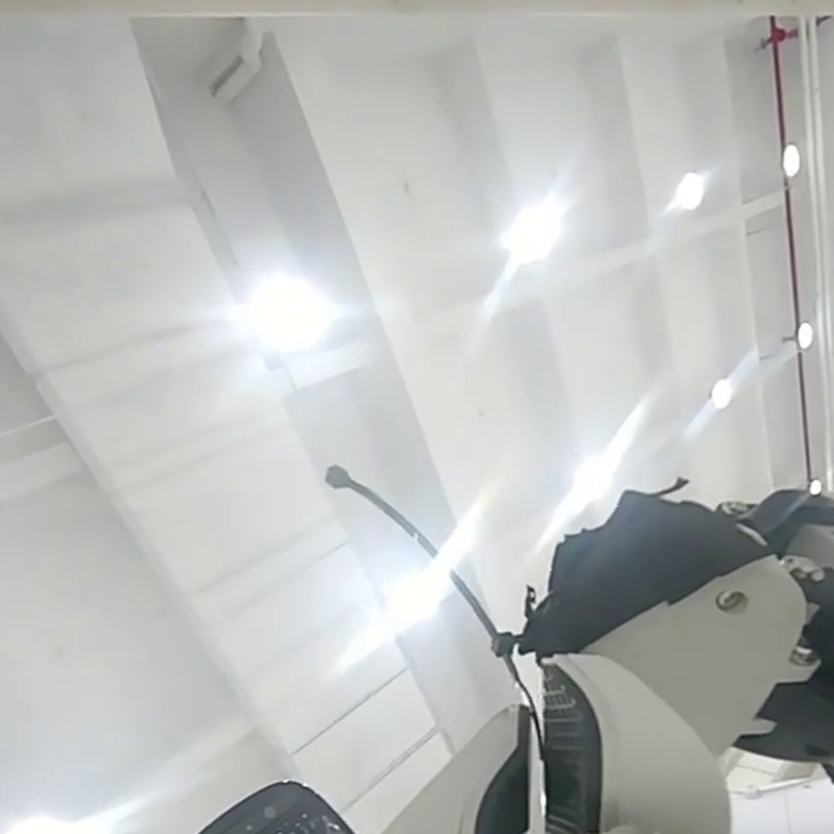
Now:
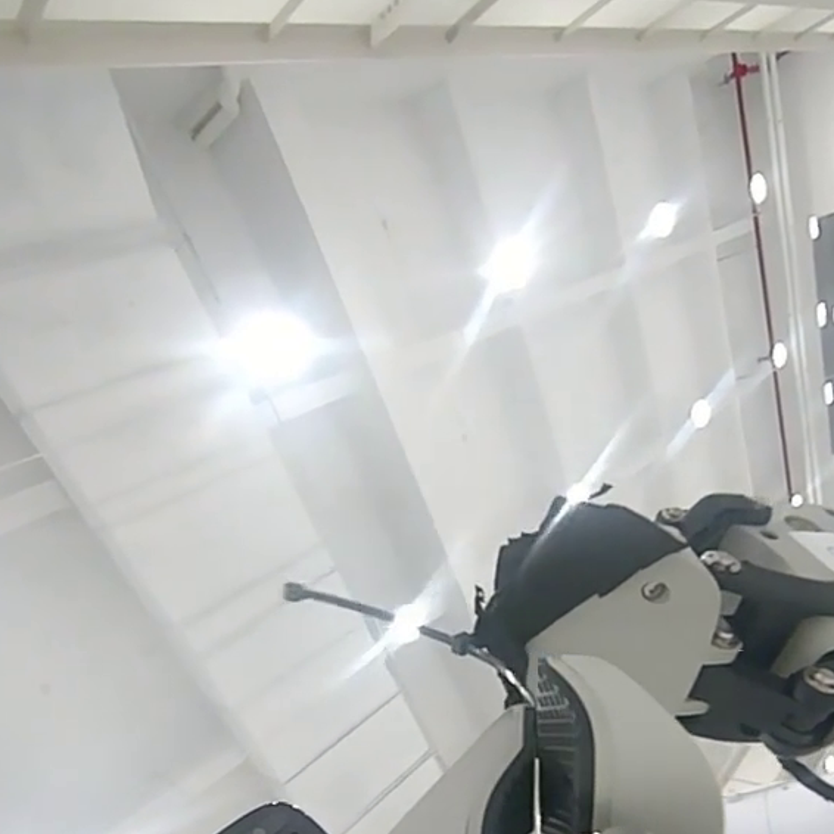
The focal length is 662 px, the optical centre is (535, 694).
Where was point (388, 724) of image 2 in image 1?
[396, 698]
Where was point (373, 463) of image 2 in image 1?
[389, 435]
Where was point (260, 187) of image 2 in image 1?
[280, 145]
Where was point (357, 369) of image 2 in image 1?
[374, 338]
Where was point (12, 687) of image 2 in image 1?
[24, 651]
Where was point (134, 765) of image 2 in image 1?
[144, 733]
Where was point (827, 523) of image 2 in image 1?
out of view
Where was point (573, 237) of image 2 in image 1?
[600, 207]
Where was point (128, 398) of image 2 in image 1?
[143, 361]
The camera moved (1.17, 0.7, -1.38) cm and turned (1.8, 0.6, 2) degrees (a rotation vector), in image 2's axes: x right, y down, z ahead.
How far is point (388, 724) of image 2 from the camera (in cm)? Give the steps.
Match in image 1: (396, 698)
Lens distortion: small
With the camera's turn undone = (396, 698) rotated by (-1.8, -0.6, -2) degrees = (389, 724)
Shift in x = 389 - 388 = 1 px, too small to triangulate
Depth ≈ 337.5 cm
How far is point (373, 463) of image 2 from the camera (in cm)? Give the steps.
Match in image 1: (389, 435)
Lens distortion: small
With the camera's turn undone = (389, 435) rotated by (-1.8, -0.6, -2) degrees = (375, 463)
Shift in x = 375 - 373 = 2 px, too small to triangulate
Depth ≈ 316.4 cm
